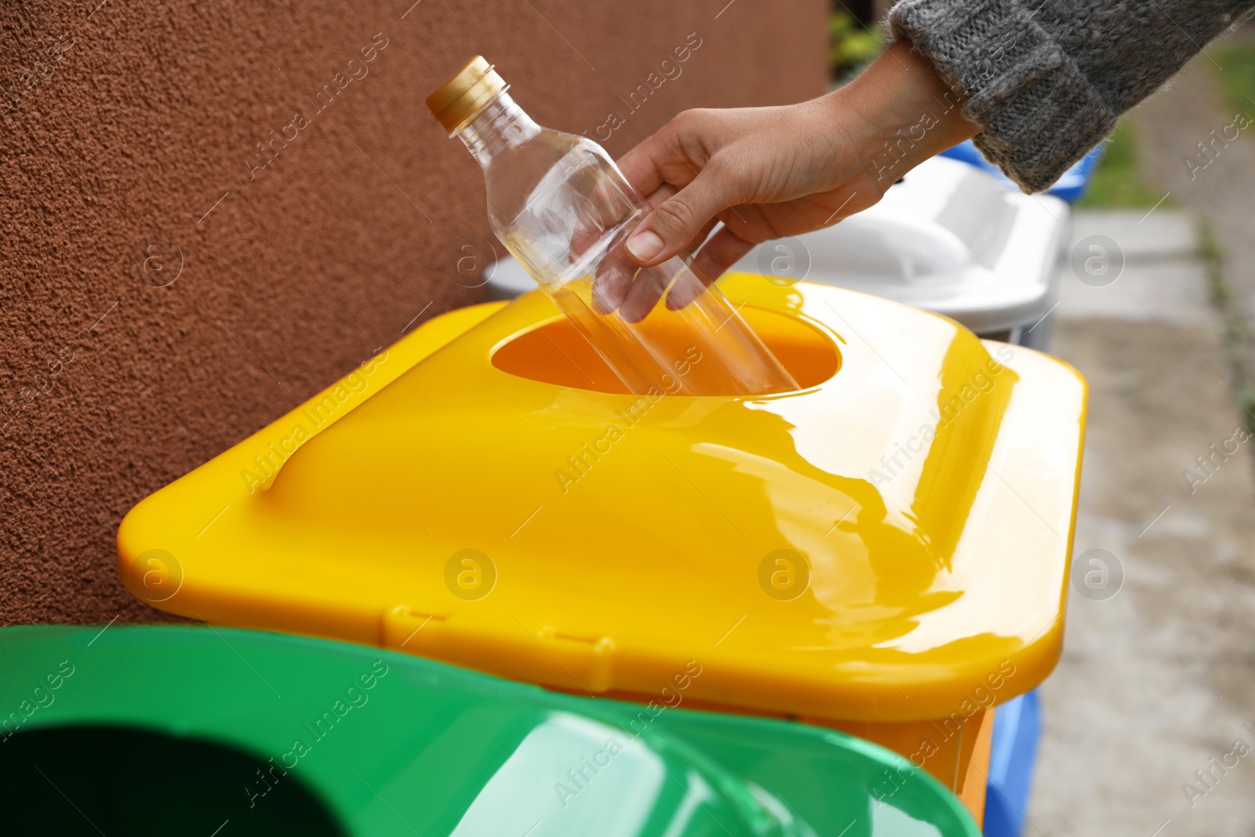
**Question:** Width across the clear plastic bottle, please.
(A) 6.7 cm
(B) 11.9 cm
(C) 21.1 cm
**Answer:** (A)

**Question:** What is the real-world size of the gold bottle cap at its longest?
(A) 2.2 cm
(B) 3.3 cm
**Answer:** (B)

**Question:** What is the maximum extent of the yellow bin lid located at (660,516)?
(A) 21.3 cm
(B) 39.7 cm
**Answer:** (B)

